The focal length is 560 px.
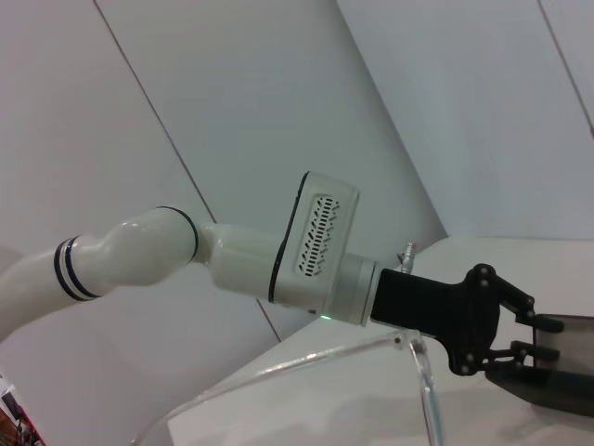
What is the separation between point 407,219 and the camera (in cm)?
110.6

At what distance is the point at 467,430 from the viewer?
1.694 ft

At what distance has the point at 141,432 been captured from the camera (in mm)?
935

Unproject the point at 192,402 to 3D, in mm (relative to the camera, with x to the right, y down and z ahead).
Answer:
(-169, 272, 862)

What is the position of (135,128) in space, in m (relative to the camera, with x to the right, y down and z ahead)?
(-0.279, -0.159, 0.935)

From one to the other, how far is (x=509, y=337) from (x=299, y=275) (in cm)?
30.3

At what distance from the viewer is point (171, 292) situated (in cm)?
94.9

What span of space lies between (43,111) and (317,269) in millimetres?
619

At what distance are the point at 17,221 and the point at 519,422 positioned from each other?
76.2 cm

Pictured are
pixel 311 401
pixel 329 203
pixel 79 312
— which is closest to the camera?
pixel 329 203

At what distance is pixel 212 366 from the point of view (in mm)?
970

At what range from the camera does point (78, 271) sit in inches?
20.43

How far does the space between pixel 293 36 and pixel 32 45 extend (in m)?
0.43

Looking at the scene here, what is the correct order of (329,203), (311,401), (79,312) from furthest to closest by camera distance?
(79,312) > (311,401) > (329,203)

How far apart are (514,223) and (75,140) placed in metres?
0.71

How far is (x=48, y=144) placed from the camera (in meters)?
0.89

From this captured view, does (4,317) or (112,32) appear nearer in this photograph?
(4,317)

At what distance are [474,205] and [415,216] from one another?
167mm

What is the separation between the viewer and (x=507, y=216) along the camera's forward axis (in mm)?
906

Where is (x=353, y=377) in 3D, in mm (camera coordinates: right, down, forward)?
(62, 191, 702)

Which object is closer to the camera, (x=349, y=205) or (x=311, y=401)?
(x=349, y=205)

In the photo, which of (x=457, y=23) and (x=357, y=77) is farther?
(x=357, y=77)

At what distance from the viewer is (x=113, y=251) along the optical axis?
499 millimetres
